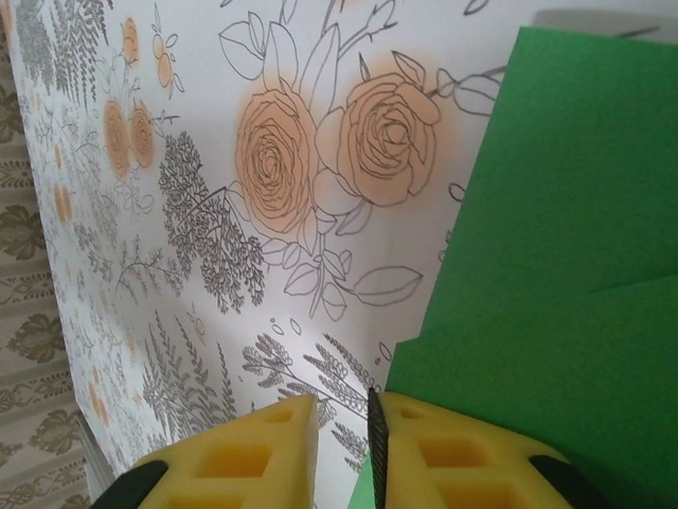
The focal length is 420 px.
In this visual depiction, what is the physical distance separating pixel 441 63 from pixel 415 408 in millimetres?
64

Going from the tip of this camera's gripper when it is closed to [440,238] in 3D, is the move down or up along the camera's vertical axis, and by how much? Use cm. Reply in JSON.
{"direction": "up", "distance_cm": 3.9}

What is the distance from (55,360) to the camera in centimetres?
55.8

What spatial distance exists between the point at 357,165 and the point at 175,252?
0.120m

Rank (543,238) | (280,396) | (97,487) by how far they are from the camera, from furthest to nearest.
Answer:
(97,487), (280,396), (543,238)

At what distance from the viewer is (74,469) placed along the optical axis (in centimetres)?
59.6

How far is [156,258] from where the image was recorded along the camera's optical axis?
202 mm

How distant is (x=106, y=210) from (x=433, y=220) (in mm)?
244

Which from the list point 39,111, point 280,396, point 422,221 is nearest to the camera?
point 422,221

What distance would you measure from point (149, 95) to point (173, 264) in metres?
0.073

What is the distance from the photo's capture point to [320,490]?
0.414ft

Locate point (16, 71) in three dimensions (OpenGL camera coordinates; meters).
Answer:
(-0.343, 0.192, -0.431)

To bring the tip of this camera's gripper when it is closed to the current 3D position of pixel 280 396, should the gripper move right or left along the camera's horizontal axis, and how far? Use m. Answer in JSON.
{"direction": "left", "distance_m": 0.021}

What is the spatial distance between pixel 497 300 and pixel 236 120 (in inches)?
3.70

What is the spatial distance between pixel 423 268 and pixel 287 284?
4.9cm

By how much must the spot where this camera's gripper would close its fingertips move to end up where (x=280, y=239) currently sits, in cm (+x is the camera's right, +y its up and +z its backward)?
(-1.9, 4.0, -2.5)

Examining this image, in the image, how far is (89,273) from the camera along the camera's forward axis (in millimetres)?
331

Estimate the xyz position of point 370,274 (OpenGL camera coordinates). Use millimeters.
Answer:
(6, -5, -94)

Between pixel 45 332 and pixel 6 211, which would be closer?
pixel 6 211

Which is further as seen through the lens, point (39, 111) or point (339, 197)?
point (39, 111)

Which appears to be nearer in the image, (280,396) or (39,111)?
(280,396)

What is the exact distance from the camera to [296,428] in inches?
2.84

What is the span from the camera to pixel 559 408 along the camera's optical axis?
0.207ft

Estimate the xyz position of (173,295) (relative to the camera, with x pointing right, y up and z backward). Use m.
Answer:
(-0.079, -0.019, -0.193)

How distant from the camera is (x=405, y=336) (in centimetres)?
8.9

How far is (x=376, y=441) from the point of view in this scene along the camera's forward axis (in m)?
0.084

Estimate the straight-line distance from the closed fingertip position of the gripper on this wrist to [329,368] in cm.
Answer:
1.9
